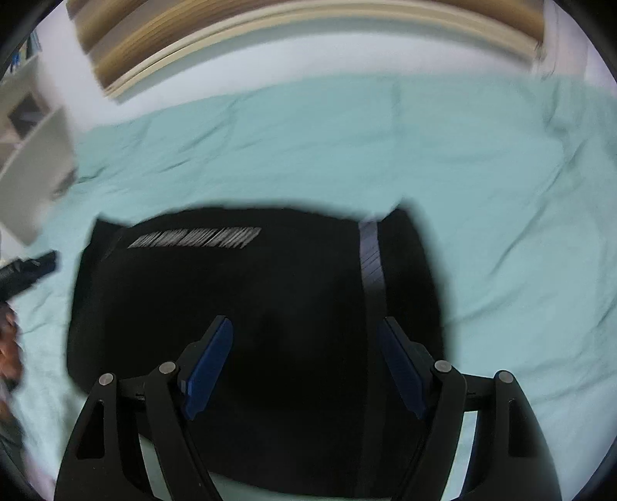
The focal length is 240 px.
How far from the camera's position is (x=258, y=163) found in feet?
1.34

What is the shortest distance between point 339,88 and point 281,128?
176mm

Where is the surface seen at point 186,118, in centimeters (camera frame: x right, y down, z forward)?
(-33.2, -37.8, 50.7)

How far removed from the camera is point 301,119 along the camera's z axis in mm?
424

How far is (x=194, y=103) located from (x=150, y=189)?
0.31 m

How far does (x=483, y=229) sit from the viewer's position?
27.8cm

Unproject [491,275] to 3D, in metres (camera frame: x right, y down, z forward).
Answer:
(0.253, 0.027, 0.254)

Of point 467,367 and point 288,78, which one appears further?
point 288,78

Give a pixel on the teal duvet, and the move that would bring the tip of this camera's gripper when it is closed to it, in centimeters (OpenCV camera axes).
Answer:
[482,174], offset (29.5, -17.6, 17.4)

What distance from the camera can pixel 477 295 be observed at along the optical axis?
252 millimetres

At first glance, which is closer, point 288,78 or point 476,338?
point 476,338

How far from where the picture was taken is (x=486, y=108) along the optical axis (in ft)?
1.08

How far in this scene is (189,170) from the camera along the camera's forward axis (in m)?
0.44

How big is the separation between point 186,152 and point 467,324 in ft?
2.06

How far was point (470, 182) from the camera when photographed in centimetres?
30.5

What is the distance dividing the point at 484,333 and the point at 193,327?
0.33 m

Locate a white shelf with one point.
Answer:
(35, 174)

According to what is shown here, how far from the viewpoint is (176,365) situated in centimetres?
6.9
